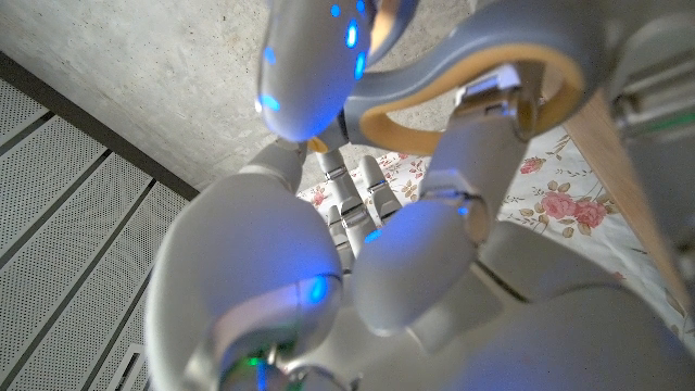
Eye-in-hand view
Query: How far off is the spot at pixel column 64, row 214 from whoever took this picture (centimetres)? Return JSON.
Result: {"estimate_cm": 92.8}
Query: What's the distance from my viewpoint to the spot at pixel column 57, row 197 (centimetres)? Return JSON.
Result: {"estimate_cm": 92.3}
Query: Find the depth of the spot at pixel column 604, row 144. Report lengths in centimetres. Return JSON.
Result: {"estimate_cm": 40.8}
